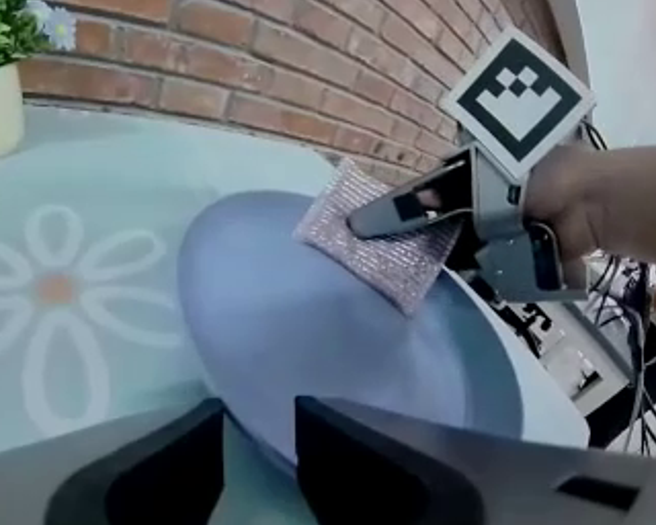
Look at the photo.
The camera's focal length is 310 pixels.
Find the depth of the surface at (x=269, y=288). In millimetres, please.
197

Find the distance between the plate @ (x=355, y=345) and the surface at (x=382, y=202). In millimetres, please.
110

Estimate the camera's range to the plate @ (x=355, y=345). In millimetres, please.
185

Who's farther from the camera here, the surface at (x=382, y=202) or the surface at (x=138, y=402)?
surface at (x=382, y=202)

